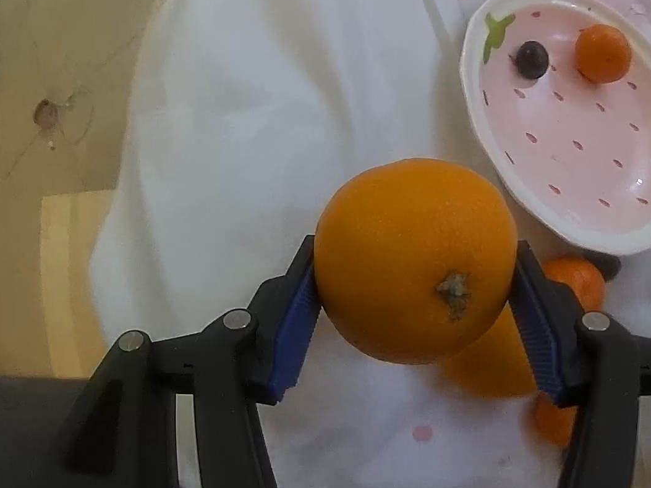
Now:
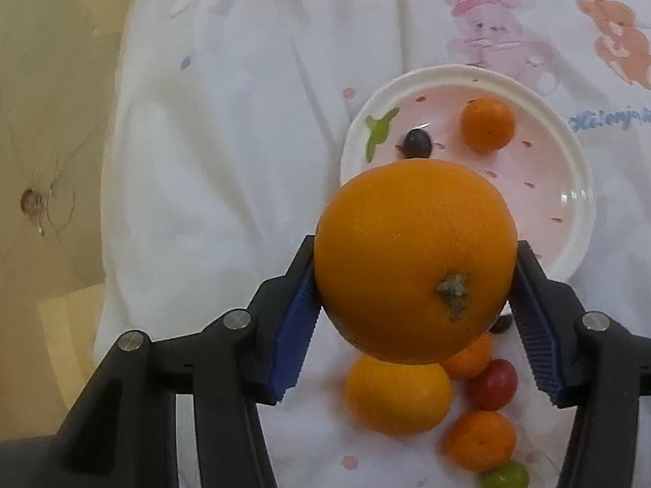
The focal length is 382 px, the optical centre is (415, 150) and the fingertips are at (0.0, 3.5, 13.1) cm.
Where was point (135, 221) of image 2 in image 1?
[178, 95]
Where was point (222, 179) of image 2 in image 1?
[311, 50]
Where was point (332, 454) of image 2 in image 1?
[402, 423]
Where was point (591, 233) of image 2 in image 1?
out of view
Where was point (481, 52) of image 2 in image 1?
out of view
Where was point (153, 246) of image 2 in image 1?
[198, 125]
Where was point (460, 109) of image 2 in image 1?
[575, 33]
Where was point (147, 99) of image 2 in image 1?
out of view
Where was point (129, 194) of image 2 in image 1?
[176, 64]
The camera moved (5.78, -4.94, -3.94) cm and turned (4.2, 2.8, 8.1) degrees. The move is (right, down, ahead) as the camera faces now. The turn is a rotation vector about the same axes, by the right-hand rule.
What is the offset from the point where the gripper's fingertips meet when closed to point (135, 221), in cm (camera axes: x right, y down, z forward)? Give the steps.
Same point in image 1: (178, 95)
Lens distortion: too large to triangulate
Depth ≈ 21.5 cm
Right of the camera ≈ -20.0 cm
Down from the camera ≈ 5.1 cm
Offset = (right, down, depth) - fingertips = (-20.0, 5.1, 21.5) - (0.0, 3.5, 13.1) = (-20.0, 1.6, 8.4) cm
Between the fingers? no
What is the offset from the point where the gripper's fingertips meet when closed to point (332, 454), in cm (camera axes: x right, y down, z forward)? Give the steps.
Same point in image 1: (402, 423)
Lens distortion: too large to triangulate
Depth ≈ 17.7 cm
Right of the camera ≈ -5.1 cm
Down from the camera ≈ 18.9 cm
Offset = (right, down, depth) - fingertips = (-5.1, 18.9, 17.7) - (0.0, 3.5, 13.1) = (-5.1, 15.4, 4.6) cm
Between the fingers? no
